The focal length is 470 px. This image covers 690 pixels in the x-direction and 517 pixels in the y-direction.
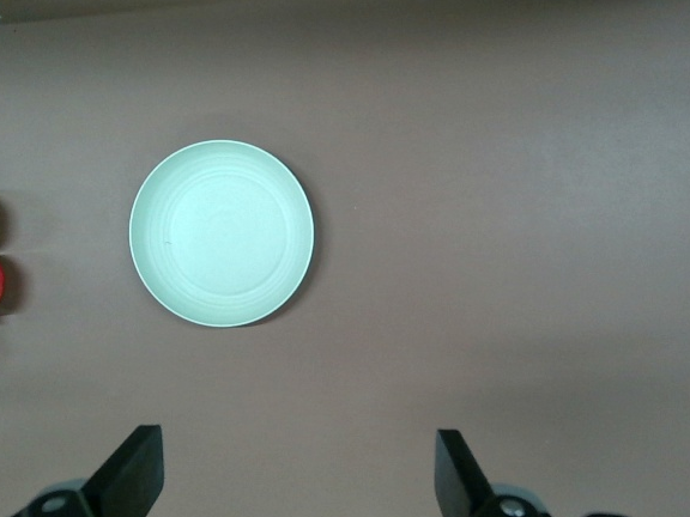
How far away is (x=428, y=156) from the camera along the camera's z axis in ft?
1.89

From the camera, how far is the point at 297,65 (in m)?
0.58

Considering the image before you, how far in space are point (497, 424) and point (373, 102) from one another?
0.43 metres

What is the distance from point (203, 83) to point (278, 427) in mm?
447

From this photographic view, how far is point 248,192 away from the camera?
22.58 inches

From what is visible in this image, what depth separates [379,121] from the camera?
57.6cm

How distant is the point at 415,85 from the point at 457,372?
0.36m

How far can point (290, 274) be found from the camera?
569 millimetres

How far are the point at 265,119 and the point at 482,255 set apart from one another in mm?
318

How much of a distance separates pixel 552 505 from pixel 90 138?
74.9 centimetres

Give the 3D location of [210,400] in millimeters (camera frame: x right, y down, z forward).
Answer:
(-173, 182, 586)

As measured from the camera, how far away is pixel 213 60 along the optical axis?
580 millimetres

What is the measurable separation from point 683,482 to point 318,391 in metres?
0.46

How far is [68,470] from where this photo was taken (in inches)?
23.30

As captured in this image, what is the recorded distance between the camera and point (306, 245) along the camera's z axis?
56.6 cm

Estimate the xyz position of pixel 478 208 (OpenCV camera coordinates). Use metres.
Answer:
(0.164, -0.061, 0.575)

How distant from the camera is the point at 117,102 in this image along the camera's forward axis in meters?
0.58

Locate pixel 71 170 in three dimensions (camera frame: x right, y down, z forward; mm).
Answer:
(-352, -113, 586)
